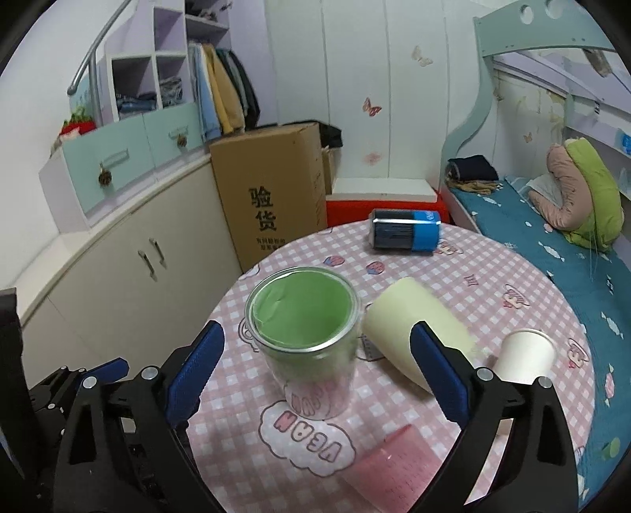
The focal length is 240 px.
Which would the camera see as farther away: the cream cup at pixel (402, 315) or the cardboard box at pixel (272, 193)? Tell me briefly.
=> Probably the cardboard box.
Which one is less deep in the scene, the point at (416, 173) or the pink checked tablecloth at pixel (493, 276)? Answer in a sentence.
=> The pink checked tablecloth at pixel (493, 276) is the nearer one.
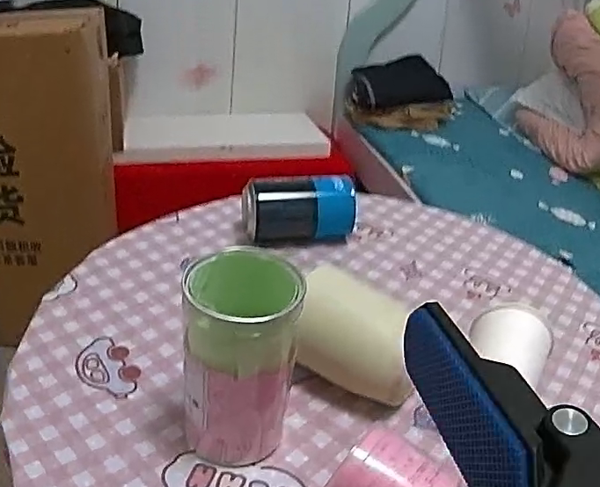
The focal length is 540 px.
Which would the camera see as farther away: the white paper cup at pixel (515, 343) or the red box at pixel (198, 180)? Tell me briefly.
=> Probably the red box.
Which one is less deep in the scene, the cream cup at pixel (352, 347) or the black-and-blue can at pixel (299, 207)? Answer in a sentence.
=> The cream cup is the nearer one.
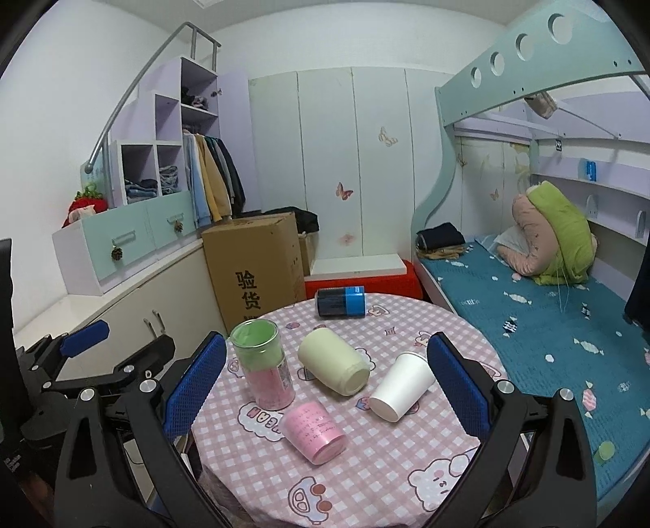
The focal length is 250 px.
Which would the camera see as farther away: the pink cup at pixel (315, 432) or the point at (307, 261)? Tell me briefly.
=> Probably the point at (307, 261).
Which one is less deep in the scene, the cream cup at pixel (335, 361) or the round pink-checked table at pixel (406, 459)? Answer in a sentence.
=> The round pink-checked table is the nearer one.
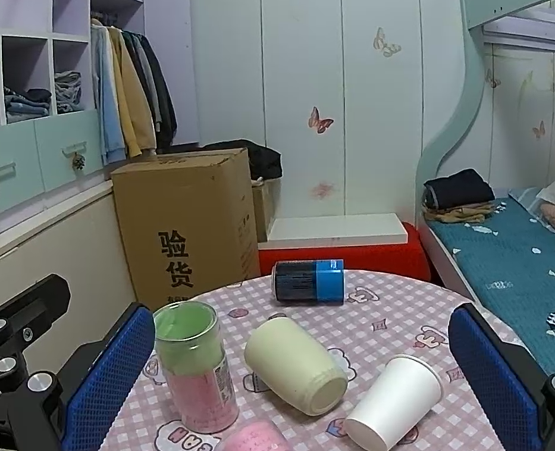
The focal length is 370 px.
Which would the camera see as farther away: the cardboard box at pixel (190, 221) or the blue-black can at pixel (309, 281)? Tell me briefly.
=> Probably the cardboard box.
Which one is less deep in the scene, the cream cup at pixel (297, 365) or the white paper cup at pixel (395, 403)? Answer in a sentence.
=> The white paper cup is the nearer one.
